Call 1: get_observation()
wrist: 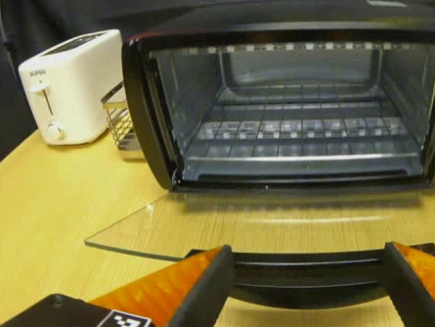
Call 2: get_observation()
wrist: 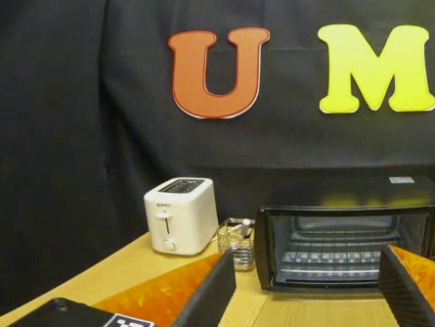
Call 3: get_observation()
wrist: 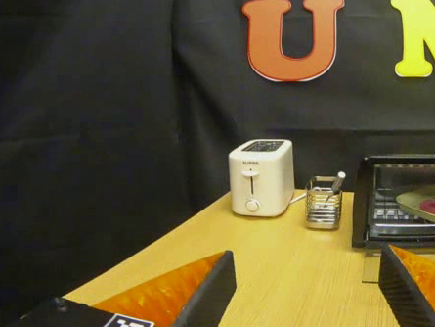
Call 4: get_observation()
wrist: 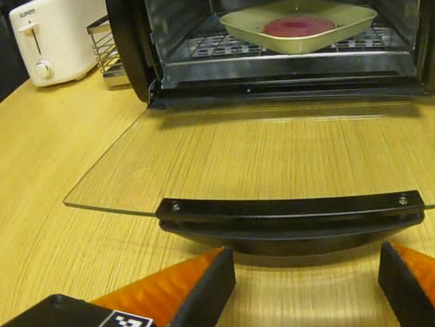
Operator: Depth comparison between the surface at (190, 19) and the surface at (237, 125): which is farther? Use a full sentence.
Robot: Between the surface at (190, 19) and the surface at (237, 125), the one lying at greater depth is the surface at (190, 19).
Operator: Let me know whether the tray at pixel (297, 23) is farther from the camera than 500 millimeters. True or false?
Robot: false
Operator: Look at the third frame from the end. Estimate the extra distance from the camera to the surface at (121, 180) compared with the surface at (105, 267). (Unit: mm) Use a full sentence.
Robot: Relative to the surface at (105, 267), the surface at (121, 180) is further back by 391 millimeters.
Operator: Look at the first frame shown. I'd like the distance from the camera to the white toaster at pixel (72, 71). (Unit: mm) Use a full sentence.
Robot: The picture puts the white toaster at pixel (72, 71) at a depth of 399 millimeters.
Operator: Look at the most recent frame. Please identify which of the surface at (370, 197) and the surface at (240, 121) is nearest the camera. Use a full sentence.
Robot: Between the surface at (240, 121) and the surface at (370, 197), the nearer to the camera turns out to be the surface at (370, 197).
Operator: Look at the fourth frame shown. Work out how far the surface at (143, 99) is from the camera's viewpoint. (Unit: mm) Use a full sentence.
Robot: Looking through the camera, the surface at (143, 99) is about 299 millimeters away.
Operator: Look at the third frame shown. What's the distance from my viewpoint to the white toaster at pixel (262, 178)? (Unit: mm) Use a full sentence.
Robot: The distance between the lens and the white toaster at pixel (262, 178) is 625 millimeters.
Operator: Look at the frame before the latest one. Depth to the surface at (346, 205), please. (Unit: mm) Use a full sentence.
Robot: In camera coordinates, the surface at (346, 205) has a depth of 659 millimeters.
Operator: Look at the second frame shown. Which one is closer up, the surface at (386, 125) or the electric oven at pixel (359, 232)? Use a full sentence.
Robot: Of the surface at (386, 125) and the electric oven at pixel (359, 232), the shallower in depth is the electric oven at pixel (359, 232).
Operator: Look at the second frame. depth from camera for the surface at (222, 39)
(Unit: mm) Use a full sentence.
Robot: The depth of the surface at (222, 39) is 849 millimeters.
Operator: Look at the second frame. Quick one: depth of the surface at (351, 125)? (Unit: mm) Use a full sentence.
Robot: Along the camera's viewing axis, the surface at (351, 125) is 761 millimeters out.
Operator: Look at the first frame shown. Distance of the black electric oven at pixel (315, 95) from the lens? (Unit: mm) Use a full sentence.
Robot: The picture puts the black electric oven at pixel (315, 95) at a depth of 411 millimeters.
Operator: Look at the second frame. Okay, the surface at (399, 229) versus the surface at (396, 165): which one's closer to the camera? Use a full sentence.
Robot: The nearer to the camera, of the surface at (399, 229) and the surface at (396, 165), is the surface at (399, 229).
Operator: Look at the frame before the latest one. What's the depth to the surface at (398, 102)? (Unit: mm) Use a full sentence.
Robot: Judging by eye, the surface at (398, 102) is 709 millimeters from the camera.
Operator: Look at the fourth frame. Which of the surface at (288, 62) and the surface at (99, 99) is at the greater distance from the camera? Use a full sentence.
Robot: Checking the surface at (288, 62) against the surface at (99, 99), the farther from the camera turns out to be the surface at (99, 99).
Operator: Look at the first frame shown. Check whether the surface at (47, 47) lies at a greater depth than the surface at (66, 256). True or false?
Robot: true
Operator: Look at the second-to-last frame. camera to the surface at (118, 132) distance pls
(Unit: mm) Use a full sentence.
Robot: Judging by eye, the surface at (118, 132) is 821 millimeters from the camera.
